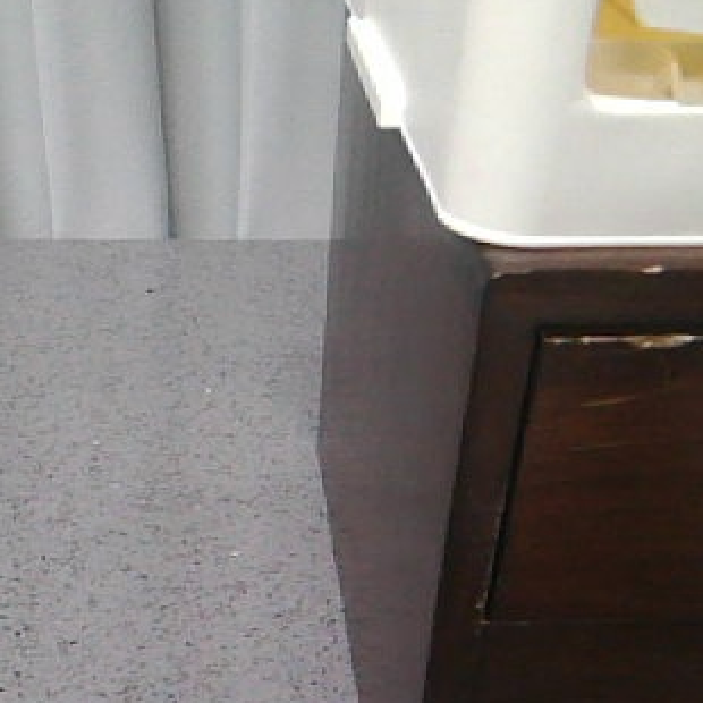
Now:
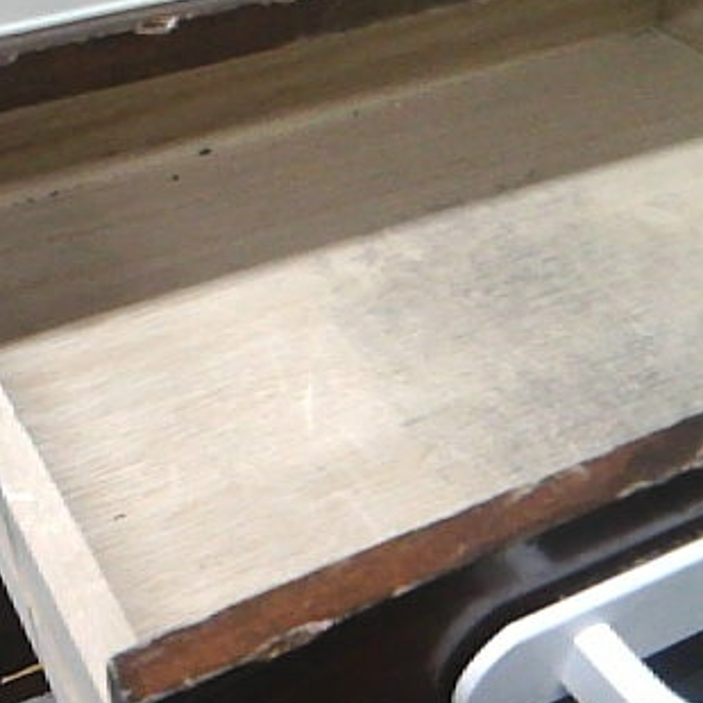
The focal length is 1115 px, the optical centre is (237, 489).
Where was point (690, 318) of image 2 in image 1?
out of view
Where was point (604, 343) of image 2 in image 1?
out of view
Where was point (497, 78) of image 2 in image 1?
out of view
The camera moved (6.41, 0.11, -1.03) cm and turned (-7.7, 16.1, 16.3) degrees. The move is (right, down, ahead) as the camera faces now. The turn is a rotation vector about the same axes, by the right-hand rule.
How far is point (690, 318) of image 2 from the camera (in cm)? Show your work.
Same point in image 1: out of view, so can't triangulate
Depth by eye: about 32.7 cm
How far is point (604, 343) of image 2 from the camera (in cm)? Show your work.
Same point in image 1: out of view, so can't triangulate
Depth by eye: about 32.0 cm
